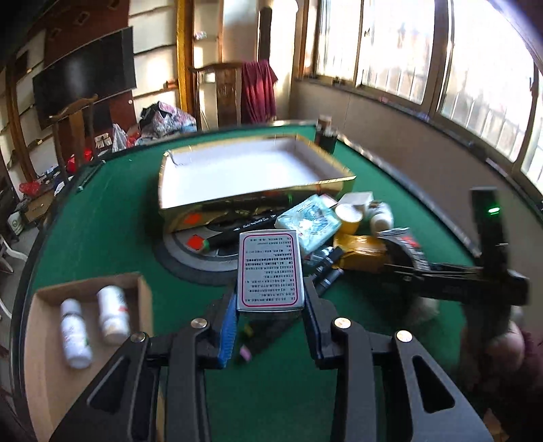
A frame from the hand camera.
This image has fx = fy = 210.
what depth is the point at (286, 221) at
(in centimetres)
Approx. 23.5 cm.
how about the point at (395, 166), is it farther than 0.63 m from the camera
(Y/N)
Y.
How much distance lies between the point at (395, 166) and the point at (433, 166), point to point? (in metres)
Approx. 0.269 m.
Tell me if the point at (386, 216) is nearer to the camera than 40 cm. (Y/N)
Y.
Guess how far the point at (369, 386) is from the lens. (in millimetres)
Approx. 43 mm.
